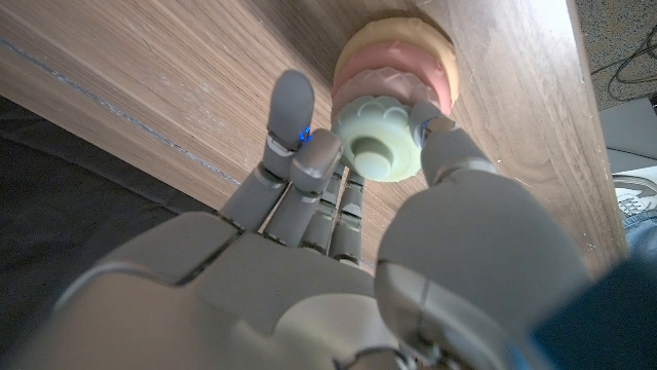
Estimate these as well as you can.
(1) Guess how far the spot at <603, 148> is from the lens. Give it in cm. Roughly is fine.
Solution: approx. 17 cm
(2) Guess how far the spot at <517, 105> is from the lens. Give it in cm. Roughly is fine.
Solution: approx. 17 cm
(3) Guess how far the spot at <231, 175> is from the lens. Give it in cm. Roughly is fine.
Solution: approx. 42 cm
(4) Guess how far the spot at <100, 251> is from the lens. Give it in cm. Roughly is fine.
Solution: approx. 49 cm
